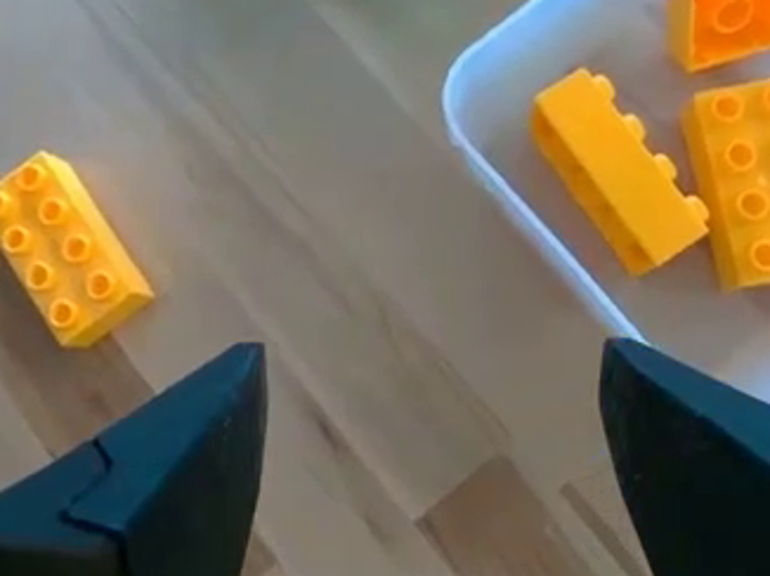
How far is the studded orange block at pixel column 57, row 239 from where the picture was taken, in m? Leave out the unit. 0.267
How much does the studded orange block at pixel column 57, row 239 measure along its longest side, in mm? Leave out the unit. 65
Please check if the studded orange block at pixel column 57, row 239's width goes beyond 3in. no
